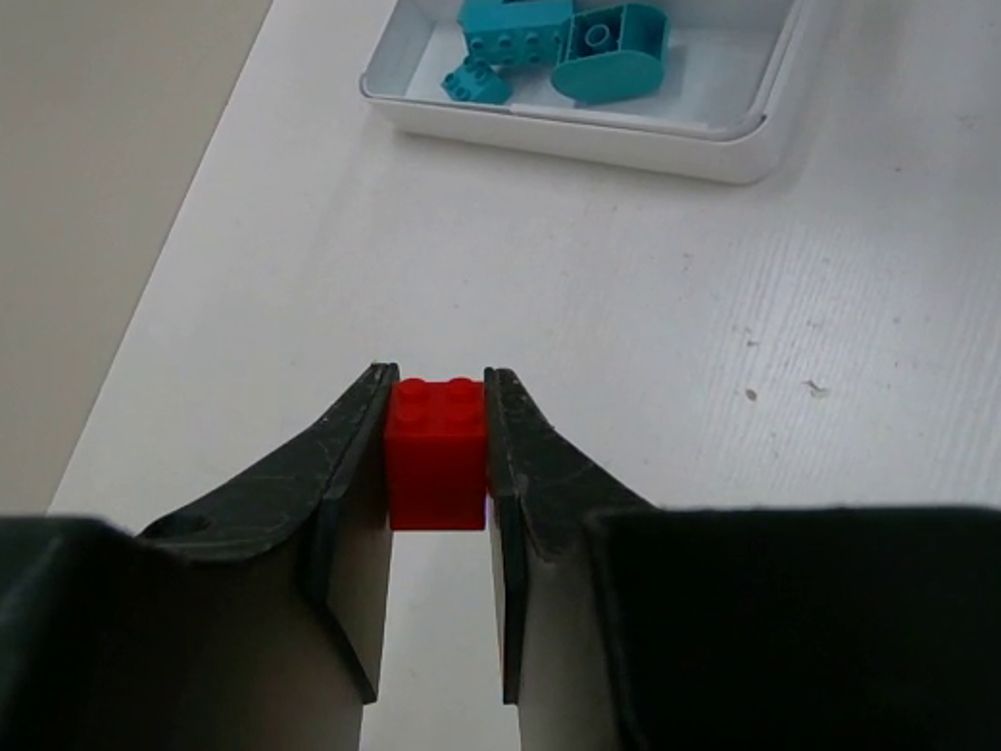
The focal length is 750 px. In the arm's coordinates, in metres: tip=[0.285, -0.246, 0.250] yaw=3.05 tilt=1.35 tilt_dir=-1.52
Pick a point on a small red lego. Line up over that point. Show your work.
Small red lego: at (435, 419)
Where the gripper would land: (737, 522)
Error right in the image ~ 0.013 m (measured in the arm's xy plane; from this camera angle, the point appears left of the landing spot)
Error up in the image ~ -0.015 m (measured in the arm's xy plane; from this camera angle, the point appears above the landing spot)
Image right, in the arm's axes = (cos(yaw), sin(yaw)) = (cos(3.05), sin(3.05)) = (-0.996, 0.091)
Image up, in the arm's axes = (-sin(yaw), cos(yaw)) = (-0.091, -0.996)
Move = error right * image right + error up * image up = 0.013 * (-0.996, 0.091) + (-0.015) * (-0.091, -0.996) = (-0.012, 0.016) m
New position = tip + move = (0.285, -0.246) + (-0.012, 0.016) = (0.273, -0.230) m
Length of the move = sqrt((-0.012)**2 + 0.016**2) = 0.02000 m
Lined up already (within 0.02 m)? 0.02000 >= 0.02, so no
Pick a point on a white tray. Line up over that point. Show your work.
White tray: at (746, 45)
Where the gripper would land: (737, 522)
Error right in the image ~ 0.045 m
Error up in the image ~ 0.237 m
Image right, in the arm's axes = (cos(yaw), sin(yaw)) = (cos(3.05), sin(3.05)) = (-0.996, 0.091)
Image up, in the arm's axes = (-sin(yaw), cos(yaw)) = (-0.091, -0.996)
Move = error right * image right + error up * image up = 0.045 * (-0.996, 0.091) + 0.237 * (-0.091, -0.996) = (-0.066, -0.232) m
New position = tip + move = (0.285, -0.246) + (-0.066, -0.232) = (0.219, -0.478) m
Length of the move = sqrt((-0.066)**2 + (-0.232)**2) = 0.241 m
Lined up already (within 0.02 m)? 0.241 >= 0.02, so no
